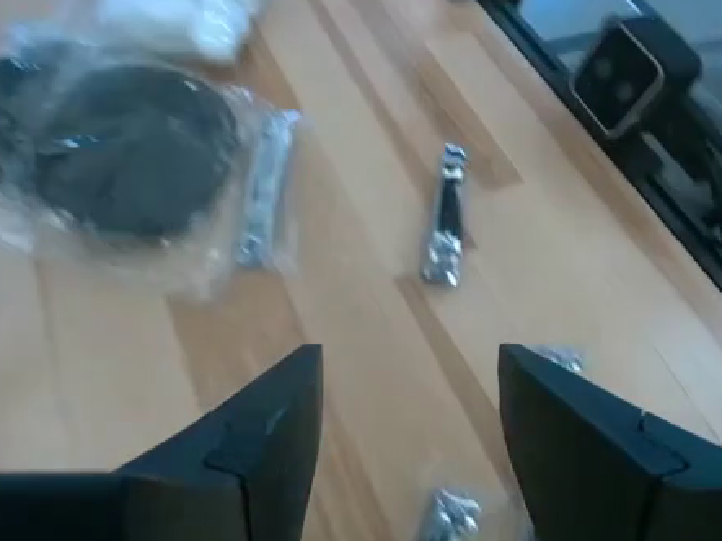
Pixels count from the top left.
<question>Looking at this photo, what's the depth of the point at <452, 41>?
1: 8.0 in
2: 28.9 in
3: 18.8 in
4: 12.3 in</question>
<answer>4</answer>
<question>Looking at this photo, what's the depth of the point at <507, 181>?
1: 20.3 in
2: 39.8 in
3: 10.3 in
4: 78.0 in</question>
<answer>3</answer>
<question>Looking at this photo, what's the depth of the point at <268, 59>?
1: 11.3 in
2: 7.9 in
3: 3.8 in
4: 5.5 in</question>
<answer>1</answer>
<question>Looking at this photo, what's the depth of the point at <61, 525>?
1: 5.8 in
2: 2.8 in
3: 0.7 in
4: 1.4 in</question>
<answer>4</answer>
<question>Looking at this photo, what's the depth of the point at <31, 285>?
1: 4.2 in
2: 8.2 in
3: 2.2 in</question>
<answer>2</answer>
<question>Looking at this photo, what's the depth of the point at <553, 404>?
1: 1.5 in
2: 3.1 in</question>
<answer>2</answer>
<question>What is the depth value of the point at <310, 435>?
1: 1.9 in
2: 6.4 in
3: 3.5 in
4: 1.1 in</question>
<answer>3</answer>
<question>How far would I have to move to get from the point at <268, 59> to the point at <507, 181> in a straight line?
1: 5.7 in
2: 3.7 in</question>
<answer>1</answer>
